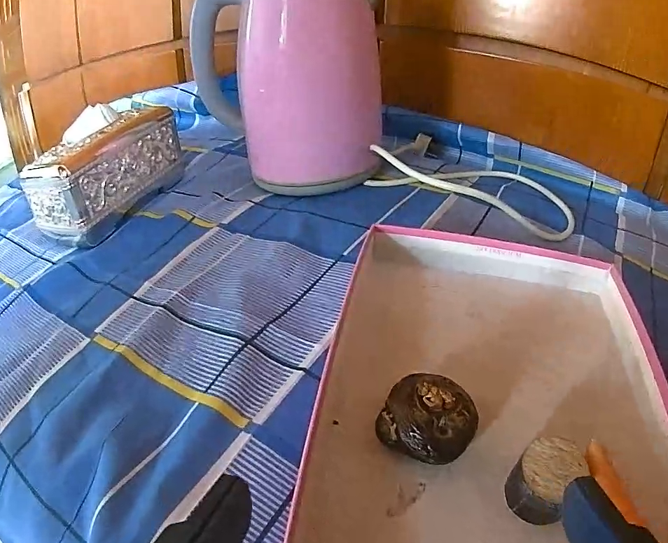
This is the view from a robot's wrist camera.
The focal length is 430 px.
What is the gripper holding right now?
The gripper doesn't appear to be holding anything; its dark fingertips are apart.
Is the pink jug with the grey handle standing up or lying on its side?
Standing upright.
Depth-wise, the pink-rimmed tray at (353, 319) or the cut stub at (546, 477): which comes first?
the cut stub
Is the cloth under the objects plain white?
No, it's blue plaid.
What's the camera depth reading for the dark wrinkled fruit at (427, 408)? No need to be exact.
roughly 0.19 m
